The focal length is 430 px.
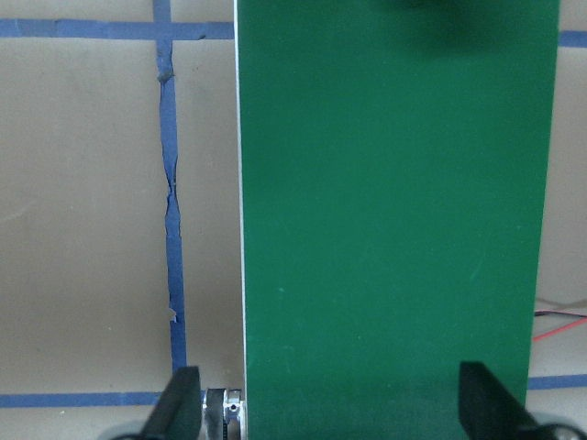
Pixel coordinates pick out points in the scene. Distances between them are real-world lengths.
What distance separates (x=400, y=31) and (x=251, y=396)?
19.0 cm

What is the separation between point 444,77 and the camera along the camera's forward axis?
7.80 inches

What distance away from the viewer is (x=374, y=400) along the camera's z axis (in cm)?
22.3

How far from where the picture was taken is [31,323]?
0.280 metres

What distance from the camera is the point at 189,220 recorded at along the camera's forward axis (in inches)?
10.76

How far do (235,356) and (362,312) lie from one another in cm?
11.6

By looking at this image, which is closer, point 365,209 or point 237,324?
point 365,209

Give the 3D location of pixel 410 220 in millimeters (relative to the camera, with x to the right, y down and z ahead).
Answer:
(56, 0, 208)

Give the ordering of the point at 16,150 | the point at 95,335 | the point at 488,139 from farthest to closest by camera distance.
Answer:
1. the point at 95,335
2. the point at 16,150
3. the point at 488,139

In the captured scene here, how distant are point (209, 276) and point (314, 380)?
10.1 centimetres

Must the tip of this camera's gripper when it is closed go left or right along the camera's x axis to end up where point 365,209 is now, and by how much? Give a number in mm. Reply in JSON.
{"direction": "right", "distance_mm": 22}

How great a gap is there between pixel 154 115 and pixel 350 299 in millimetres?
162

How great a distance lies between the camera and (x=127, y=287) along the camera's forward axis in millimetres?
279

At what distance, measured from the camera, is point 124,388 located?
11.43 inches

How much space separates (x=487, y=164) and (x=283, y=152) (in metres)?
0.098

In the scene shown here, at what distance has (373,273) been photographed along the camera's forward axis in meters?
0.211

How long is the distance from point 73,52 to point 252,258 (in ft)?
0.556

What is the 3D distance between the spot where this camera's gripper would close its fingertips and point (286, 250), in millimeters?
65

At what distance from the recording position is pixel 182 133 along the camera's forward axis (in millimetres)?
264

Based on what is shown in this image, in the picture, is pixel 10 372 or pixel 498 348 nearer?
pixel 498 348

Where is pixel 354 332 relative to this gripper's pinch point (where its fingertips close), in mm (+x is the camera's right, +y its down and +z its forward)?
(18, -1, 56)

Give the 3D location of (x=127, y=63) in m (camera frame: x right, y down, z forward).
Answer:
(-0.100, -0.094, 0.256)

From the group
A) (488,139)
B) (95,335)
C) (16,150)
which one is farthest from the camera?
(95,335)

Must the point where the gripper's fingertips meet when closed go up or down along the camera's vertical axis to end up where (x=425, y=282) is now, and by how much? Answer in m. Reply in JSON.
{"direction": "up", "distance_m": 0.026}

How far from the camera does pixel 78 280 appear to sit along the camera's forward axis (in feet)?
0.907

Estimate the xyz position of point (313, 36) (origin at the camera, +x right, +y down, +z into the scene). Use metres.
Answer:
(0.008, -0.083, 0.191)
